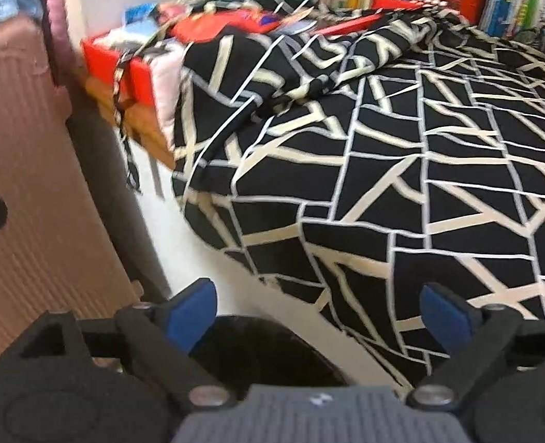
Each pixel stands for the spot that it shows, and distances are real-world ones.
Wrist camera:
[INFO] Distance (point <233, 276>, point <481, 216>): 35.4cm
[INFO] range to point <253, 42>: 34.5cm
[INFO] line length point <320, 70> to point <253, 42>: 8.6cm
